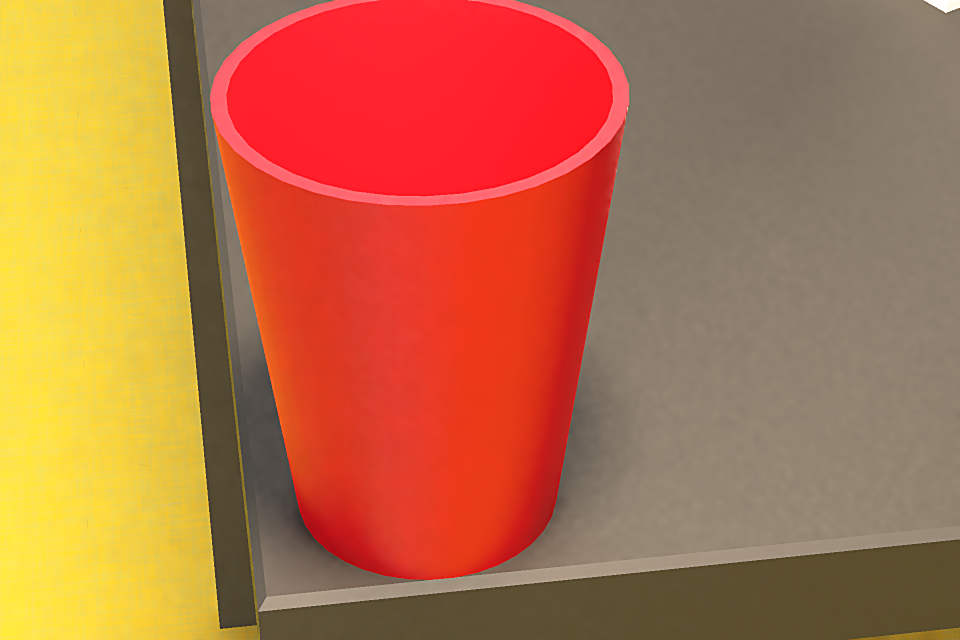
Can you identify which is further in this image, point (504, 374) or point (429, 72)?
point (429, 72)

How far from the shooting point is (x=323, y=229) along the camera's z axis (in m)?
0.42

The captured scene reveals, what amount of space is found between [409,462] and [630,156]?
178 millimetres

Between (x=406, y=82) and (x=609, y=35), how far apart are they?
19.0cm

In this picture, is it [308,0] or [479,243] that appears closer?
[479,243]

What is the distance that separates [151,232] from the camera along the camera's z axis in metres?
2.03

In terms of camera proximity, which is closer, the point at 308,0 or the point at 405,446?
the point at 405,446

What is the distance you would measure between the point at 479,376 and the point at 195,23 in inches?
10.28

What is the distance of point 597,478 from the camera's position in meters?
0.51

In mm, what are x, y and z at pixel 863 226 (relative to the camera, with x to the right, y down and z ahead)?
(96, -23, 586)

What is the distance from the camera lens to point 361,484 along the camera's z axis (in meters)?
0.47

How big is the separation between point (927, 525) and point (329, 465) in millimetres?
128

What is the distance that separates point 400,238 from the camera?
419mm

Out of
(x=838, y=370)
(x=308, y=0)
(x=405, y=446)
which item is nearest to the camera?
(x=405, y=446)

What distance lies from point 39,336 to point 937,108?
136.7 centimetres

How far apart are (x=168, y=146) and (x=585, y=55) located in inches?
67.46

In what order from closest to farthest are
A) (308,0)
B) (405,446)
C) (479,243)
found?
(479,243)
(405,446)
(308,0)

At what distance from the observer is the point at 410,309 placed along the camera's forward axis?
43.1 cm

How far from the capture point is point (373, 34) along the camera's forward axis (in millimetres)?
477

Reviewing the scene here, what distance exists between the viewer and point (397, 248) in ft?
1.38

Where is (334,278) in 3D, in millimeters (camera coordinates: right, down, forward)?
(-27, -8, 430)

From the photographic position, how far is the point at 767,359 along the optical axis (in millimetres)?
542

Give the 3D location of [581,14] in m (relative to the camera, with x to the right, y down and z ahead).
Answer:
(0.029, -0.088, 0.674)
